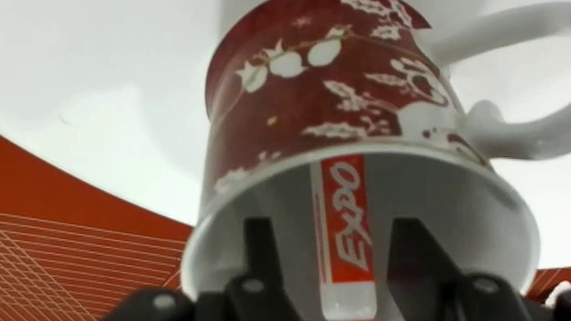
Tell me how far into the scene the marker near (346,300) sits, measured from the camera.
7.1 inches
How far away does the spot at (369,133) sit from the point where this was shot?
5.6 inches
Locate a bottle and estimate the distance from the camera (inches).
This image doesn't seem to have a bottle in it.
